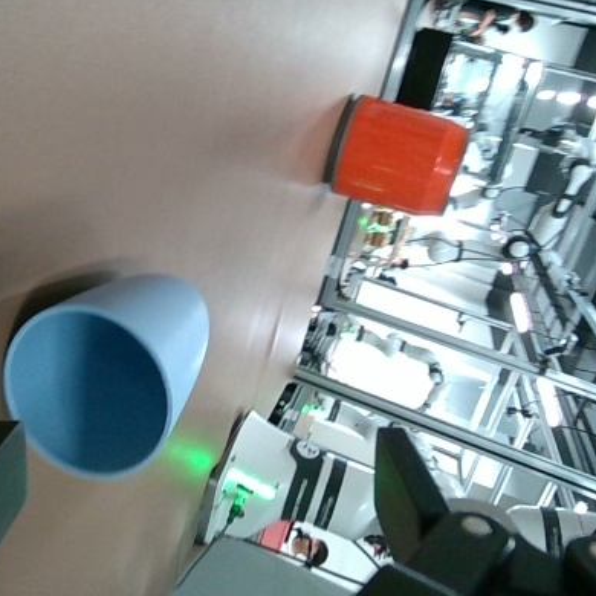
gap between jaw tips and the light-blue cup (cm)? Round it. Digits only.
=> 15
